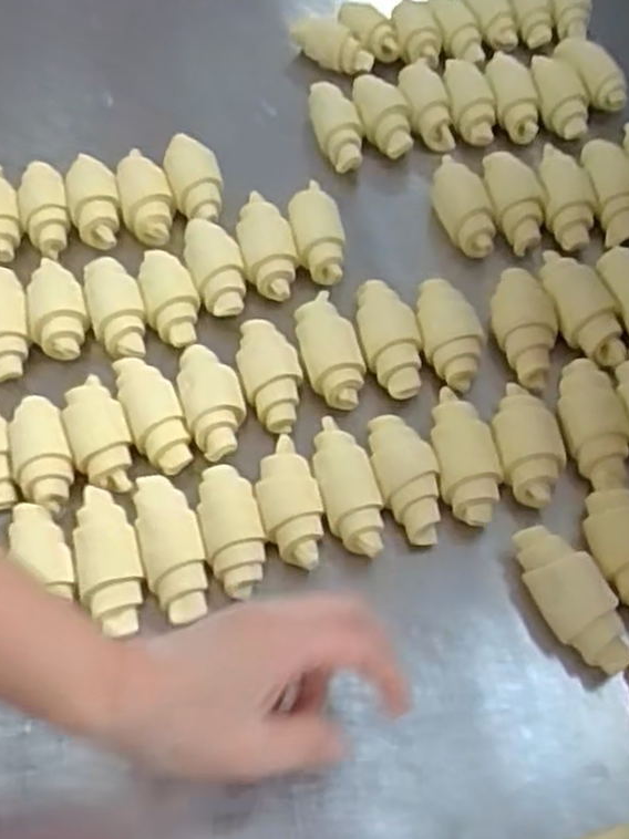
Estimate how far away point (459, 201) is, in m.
0.588
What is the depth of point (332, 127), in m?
0.630
